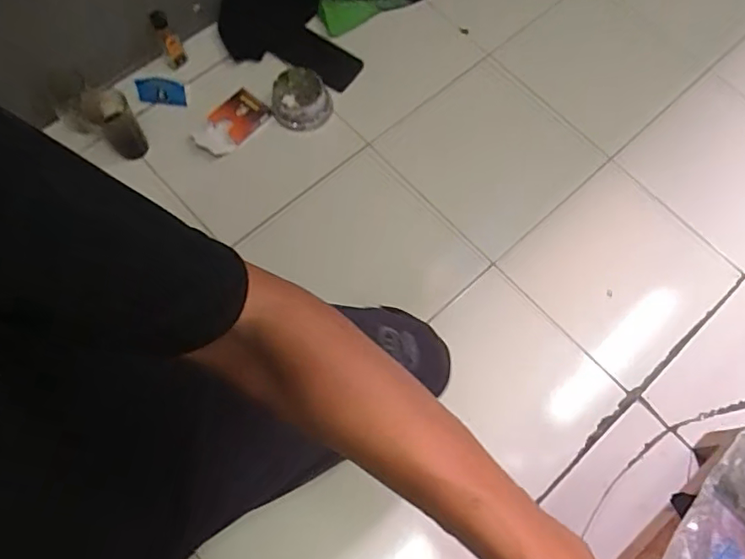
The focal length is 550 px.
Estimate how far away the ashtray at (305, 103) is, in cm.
94.5
